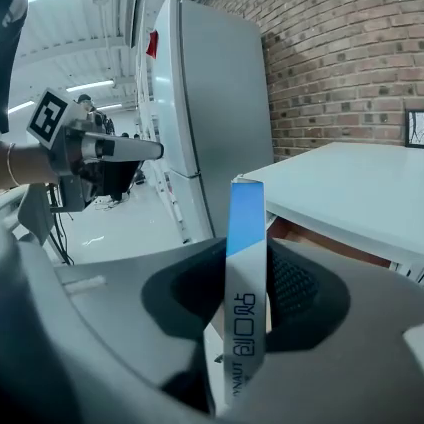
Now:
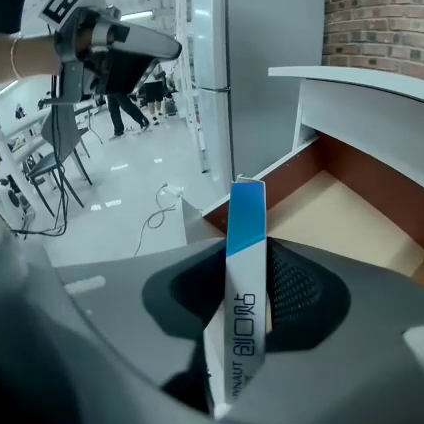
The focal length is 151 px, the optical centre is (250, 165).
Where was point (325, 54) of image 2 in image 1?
[273, 119]
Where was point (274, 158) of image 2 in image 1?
hidden
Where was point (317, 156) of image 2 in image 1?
[282, 224]
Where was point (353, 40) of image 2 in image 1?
[293, 105]
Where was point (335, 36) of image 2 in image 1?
[278, 103]
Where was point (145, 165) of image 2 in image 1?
[123, 242]
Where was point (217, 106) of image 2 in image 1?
[192, 189]
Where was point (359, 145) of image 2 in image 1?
[304, 224]
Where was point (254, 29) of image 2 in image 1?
[212, 117]
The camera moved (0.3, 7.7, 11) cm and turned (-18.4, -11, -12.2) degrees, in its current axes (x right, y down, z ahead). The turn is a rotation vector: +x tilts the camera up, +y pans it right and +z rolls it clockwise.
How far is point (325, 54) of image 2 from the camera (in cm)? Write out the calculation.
Match in image 1: (273, 119)
Lens distortion: too large to triangulate
Depth ≈ 66.5 cm
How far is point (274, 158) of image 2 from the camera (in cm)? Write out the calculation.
Match in image 1: hidden, so can't triangulate
Depth ≈ 82.3 cm
